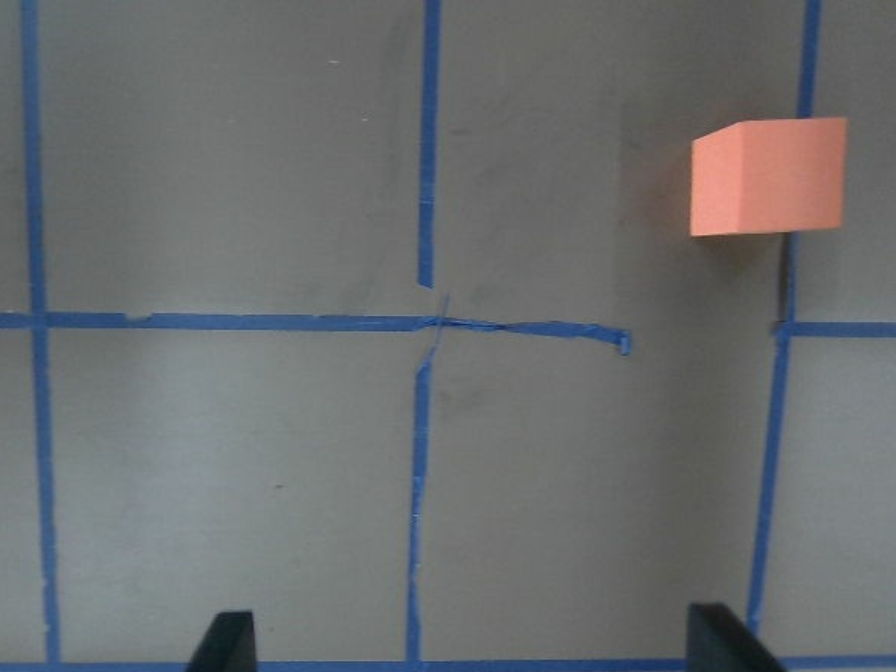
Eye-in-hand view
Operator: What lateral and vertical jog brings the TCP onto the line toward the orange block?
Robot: 7.1 in to the right, 5.5 in up.
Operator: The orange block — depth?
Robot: 15.4 in.
